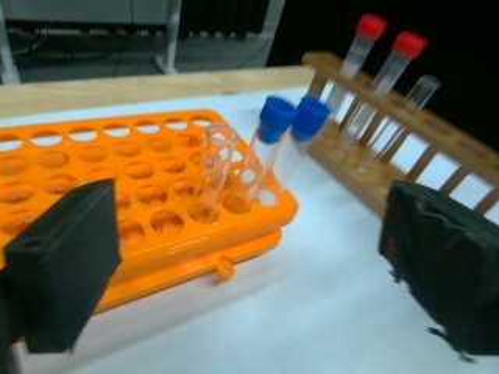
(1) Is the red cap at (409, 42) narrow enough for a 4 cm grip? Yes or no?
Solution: yes
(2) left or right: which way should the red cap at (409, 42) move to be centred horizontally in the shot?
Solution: left
